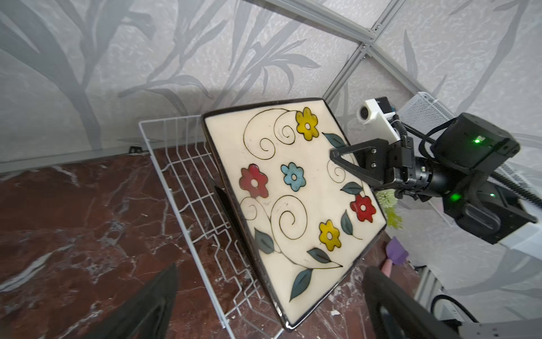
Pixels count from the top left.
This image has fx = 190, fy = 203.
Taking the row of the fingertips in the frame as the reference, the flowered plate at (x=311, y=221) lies above it.
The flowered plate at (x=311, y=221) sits 13.7 cm from the gripper's fingertips.
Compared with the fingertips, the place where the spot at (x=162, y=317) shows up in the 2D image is lower.
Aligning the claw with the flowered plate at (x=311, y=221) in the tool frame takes 5.0 cm to the right and 6.3 cm down.
